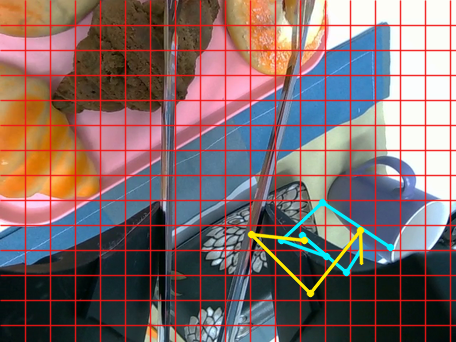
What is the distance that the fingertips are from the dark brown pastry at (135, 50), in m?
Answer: 0.104 m
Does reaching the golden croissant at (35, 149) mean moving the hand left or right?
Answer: left
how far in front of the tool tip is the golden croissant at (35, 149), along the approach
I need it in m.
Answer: 0.029 m
